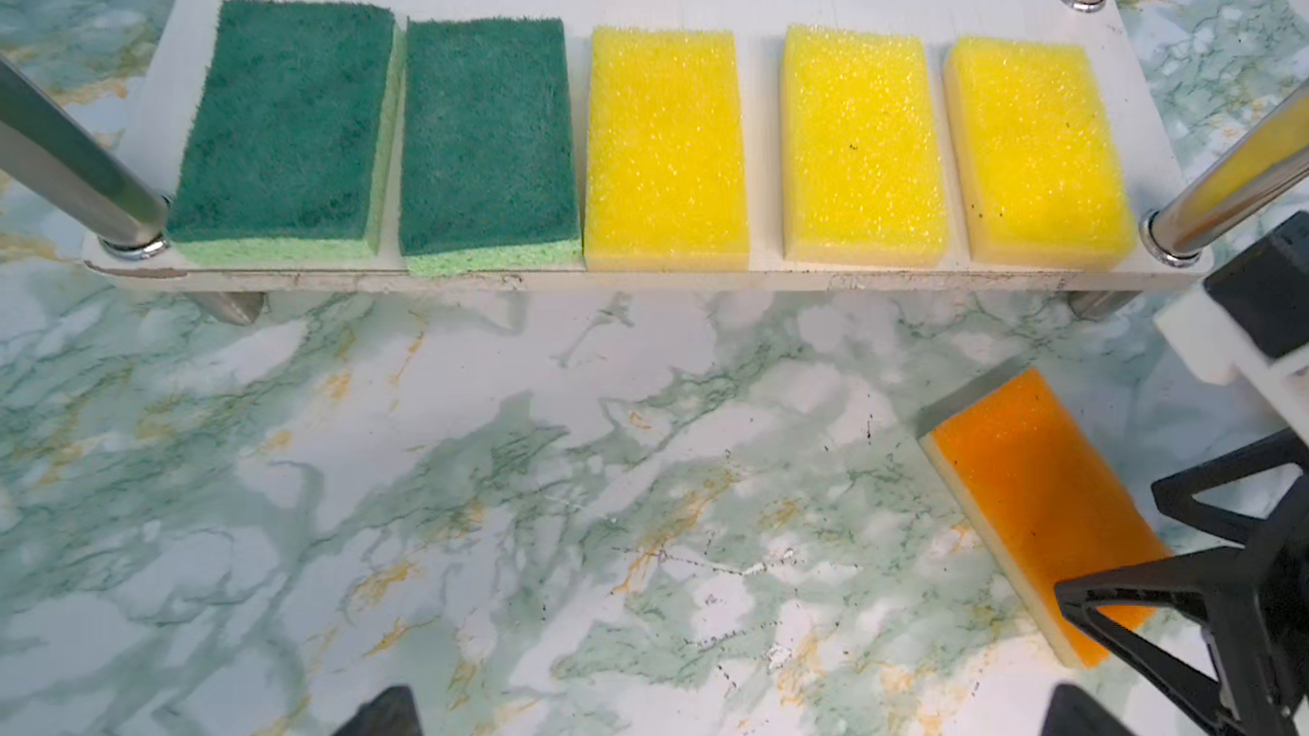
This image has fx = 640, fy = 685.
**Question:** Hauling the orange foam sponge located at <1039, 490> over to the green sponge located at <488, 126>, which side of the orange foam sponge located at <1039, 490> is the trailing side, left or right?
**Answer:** right

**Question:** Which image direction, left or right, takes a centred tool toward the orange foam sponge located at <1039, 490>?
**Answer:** right

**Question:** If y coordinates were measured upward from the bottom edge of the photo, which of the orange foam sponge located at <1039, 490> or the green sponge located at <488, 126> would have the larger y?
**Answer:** the green sponge

